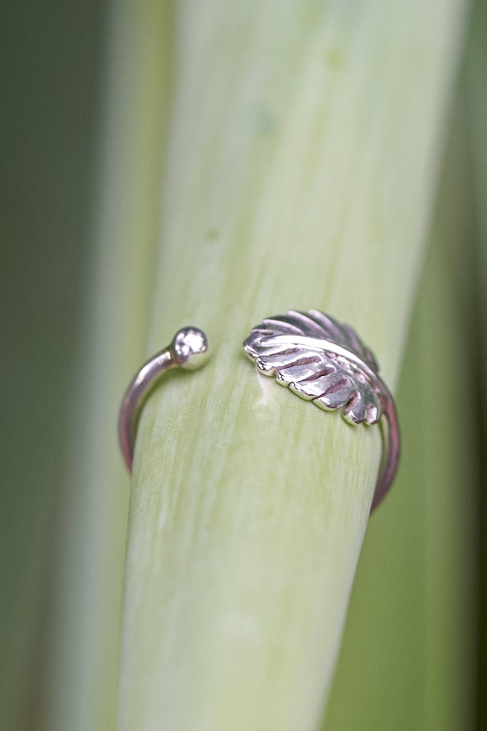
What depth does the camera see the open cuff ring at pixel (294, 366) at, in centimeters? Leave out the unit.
8
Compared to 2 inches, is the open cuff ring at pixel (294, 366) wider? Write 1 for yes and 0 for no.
0
